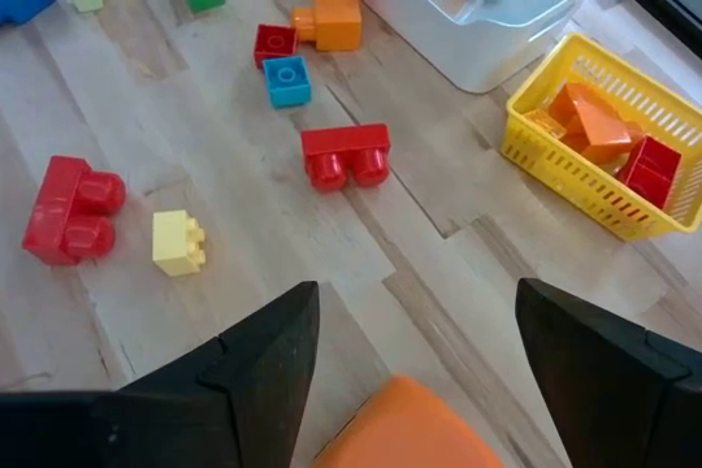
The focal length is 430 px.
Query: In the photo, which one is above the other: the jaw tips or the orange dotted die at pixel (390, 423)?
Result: In the photo, the jaw tips are above the orange dotted die at pixel (390, 423).
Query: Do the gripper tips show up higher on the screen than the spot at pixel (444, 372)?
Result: Yes.
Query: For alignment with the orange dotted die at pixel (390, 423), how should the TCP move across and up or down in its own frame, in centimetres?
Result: Move the gripper 0.9 cm to the left and 9.0 cm down.
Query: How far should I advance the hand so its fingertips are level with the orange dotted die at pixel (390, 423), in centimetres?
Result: It's 5.0 cm.
